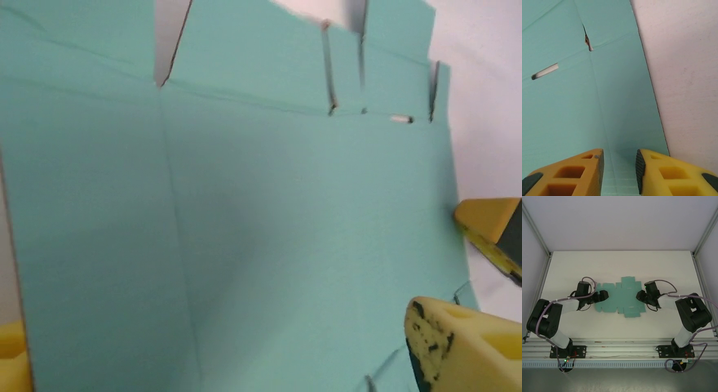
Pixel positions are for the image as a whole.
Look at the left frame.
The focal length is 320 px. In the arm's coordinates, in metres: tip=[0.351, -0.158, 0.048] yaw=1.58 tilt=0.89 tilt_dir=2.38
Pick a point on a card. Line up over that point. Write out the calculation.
Card: at (245, 220)
Spot straight below the gripper: (199, 297)
Gap right in the picture ~ 0.021 m
Gap up in the picture ~ 0.030 m
Picture right, in the arm's axes = (cos(yaw), sin(yaw)) = (cos(1.58), sin(1.58)) = (-0.009, 1.000)
Picture up, in the arm's axes = (-sin(yaw), cos(yaw)) = (-1.000, -0.009)
Move = gap right * picture right + gap up * picture up = 0.021 * (-0.009, 1.000) + 0.030 * (-1.000, -0.009) = (-0.030, 0.021) m
Goal = tip + move = (0.351, -0.158) + (-0.030, 0.021) = (0.321, -0.137) m
Length of the move = sqrt((-0.030)**2 + 0.021**2) = 0.037 m
Lined up to begin with (within 0.02 m)? 0.037 >= 0.02, so no
